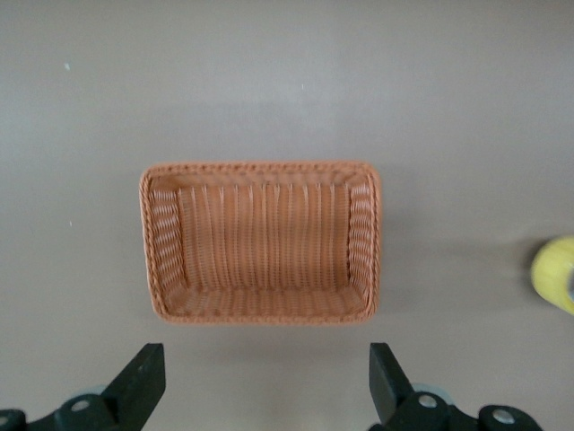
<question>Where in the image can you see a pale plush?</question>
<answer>I don't see a pale plush.</answer>
